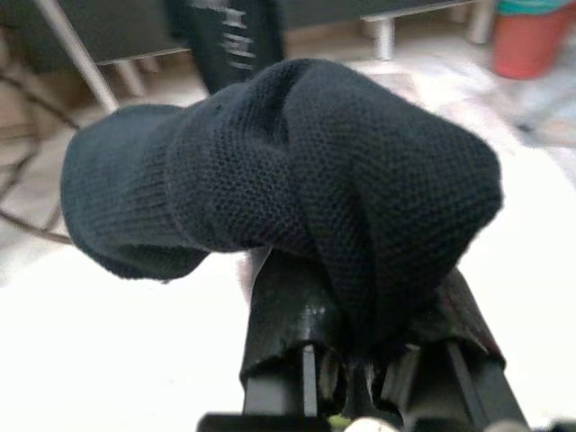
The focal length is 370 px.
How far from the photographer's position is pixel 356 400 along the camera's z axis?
70 millimetres

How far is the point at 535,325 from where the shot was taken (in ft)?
2.424

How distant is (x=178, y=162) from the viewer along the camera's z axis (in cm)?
6.3

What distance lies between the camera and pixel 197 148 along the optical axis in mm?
61

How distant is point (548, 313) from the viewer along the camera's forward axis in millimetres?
751

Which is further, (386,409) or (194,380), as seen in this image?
(194,380)

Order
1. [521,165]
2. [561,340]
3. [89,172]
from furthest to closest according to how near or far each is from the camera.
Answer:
[521,165]
[561,340]
[89,172]

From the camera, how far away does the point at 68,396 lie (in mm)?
757

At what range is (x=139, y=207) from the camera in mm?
74

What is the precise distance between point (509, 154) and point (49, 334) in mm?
1336

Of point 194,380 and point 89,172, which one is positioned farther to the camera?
point 194,380

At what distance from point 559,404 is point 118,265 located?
2.706 ft

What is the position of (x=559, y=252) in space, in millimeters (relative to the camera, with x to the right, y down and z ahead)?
(645, 97, 841)

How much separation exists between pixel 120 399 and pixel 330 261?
0.858 meters

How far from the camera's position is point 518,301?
776 millimetres

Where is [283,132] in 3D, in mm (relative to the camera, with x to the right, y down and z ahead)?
(0, -14, 62)

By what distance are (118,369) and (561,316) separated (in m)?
0.946

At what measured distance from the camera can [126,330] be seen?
2.758 ft

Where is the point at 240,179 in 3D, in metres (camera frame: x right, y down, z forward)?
(-0.007, -0.005, 0.057)

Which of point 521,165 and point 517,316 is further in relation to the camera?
point 521,165

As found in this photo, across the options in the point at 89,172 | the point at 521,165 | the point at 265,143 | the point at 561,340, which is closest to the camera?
the point at 265,143

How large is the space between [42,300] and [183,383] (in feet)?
1.513

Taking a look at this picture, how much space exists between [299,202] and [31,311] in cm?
108.8
